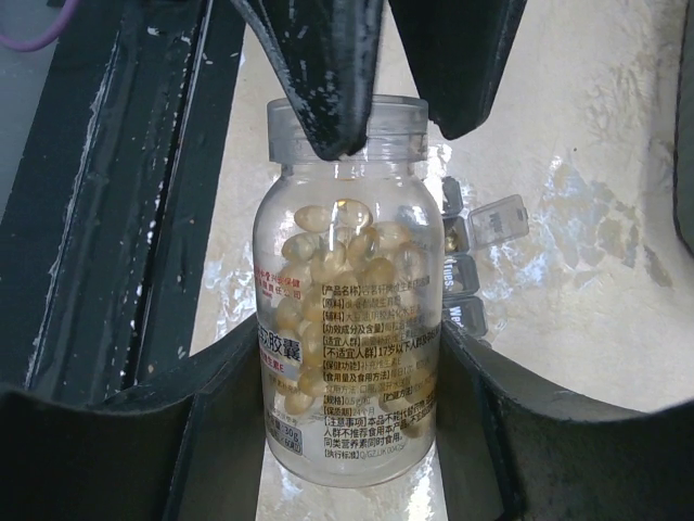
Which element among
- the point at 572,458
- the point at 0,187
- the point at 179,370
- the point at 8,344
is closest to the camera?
the point at 572,458

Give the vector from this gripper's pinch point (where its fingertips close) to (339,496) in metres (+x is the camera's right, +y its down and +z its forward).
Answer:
(-0.009, 0.129, 0.121)

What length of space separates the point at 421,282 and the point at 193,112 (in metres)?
0.310

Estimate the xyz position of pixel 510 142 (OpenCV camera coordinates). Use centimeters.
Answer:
(12.0, -9.7, 33.1)

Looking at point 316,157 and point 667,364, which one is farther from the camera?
point 667,364

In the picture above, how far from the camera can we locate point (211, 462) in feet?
0.253

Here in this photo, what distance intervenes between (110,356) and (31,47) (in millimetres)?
266

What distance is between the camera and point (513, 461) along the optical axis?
2.68 inches

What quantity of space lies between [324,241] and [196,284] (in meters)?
0.243

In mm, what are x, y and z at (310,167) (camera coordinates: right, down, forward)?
(-10, -22, 93)

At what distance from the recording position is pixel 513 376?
0.089m

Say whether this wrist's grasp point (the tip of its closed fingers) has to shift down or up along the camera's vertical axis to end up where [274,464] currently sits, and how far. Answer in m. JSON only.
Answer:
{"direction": "down", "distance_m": 0.110}

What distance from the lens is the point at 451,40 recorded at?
0.308ft

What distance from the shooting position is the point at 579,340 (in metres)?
0.294

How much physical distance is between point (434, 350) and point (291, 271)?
4.4 centimetres

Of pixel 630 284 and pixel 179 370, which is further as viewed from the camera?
pixel 630 284

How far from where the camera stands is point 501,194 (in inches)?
12.63

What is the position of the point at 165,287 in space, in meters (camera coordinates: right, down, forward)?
(-0.138, 0.014, 0.308)

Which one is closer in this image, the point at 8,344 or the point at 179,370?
the point at 179,370

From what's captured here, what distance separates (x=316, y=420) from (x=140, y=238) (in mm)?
262

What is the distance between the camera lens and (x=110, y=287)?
30.0 cm

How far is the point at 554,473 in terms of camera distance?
0.058m

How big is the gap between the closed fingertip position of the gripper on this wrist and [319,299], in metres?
0.057

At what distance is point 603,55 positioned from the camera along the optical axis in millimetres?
350

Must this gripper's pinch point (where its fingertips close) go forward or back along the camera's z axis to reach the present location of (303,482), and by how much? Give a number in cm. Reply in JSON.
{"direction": "forward", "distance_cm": 12.3}

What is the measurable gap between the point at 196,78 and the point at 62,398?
261 millimetres

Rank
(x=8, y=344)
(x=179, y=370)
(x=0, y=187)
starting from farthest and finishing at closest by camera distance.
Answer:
(x=0, y=187), (x=8, y=344), (x=179, y=370)
